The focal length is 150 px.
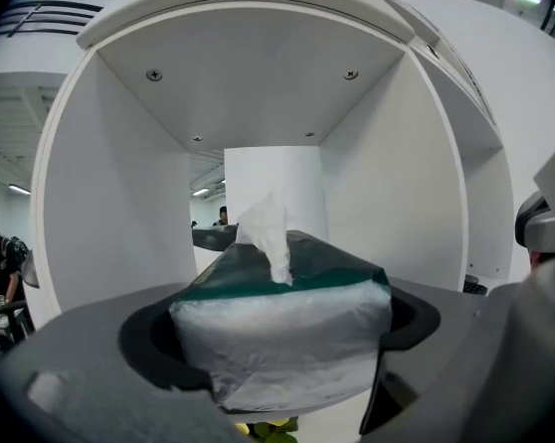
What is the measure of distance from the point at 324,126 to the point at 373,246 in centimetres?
19.2

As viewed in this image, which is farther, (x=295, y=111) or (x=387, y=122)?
(x=295, y=111)

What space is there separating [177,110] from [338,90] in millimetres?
186

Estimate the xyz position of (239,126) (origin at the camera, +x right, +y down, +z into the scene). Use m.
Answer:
(-0.056, -0.136, 0.188)

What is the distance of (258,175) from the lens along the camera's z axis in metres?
1.129

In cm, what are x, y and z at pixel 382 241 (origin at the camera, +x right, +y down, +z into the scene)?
(11.9, 2.5, 15.0)

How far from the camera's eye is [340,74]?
0.331 ft

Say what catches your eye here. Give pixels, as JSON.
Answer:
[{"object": "pack", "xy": [283, 319]}, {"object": "small yellow-flowered plant", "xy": [275, 439]}]

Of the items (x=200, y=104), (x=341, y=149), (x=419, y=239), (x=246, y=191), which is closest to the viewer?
(x=419, y=239)

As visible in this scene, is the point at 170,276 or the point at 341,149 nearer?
the point at 170,276

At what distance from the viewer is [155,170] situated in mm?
144

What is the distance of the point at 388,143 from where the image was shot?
11.7cm

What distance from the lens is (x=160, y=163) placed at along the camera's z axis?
153mm

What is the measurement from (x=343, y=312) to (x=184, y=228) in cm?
24.0

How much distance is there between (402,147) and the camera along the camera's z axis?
4.06 inches

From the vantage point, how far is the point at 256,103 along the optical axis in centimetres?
14.4

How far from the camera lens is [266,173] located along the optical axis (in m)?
1.087

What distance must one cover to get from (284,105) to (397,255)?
0.214 meters
